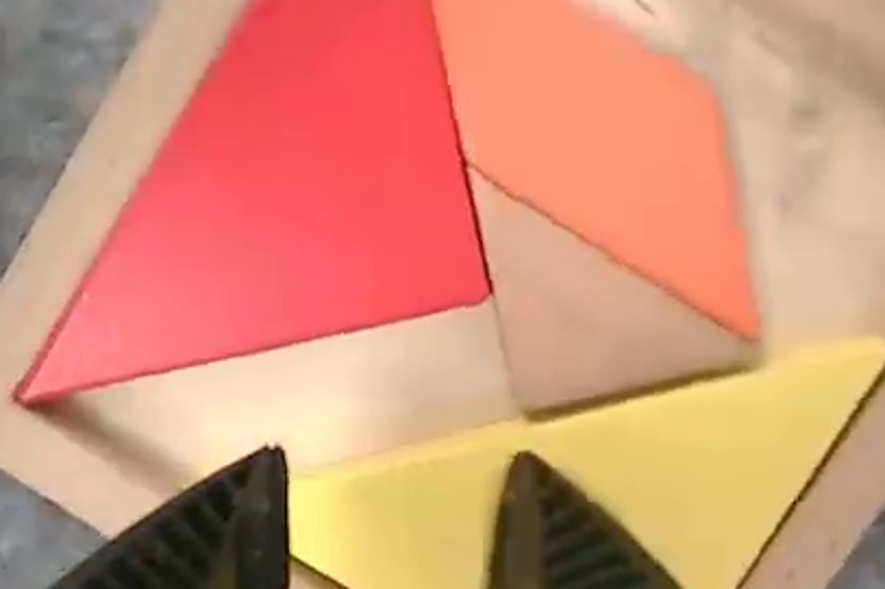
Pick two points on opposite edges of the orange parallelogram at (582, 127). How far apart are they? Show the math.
True size ~ 2.7 cm
Edges: (533, 207), (638, 39)
Size in pixels = sqrt((638 - 533)**2 + (207 - 39)**2) = 198 px
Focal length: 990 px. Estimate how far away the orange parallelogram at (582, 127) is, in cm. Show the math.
Depth = focal length * true size / size in pixels = 990 * 2.7 / 198 = 13.5 cm
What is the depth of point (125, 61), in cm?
14.7
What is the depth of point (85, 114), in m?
0.148
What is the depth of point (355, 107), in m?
0.140
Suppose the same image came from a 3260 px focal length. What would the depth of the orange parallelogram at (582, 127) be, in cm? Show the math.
Depth = focal length * true size / size in pixels = 3260 * 2.7 / 198 = 44.5 cm
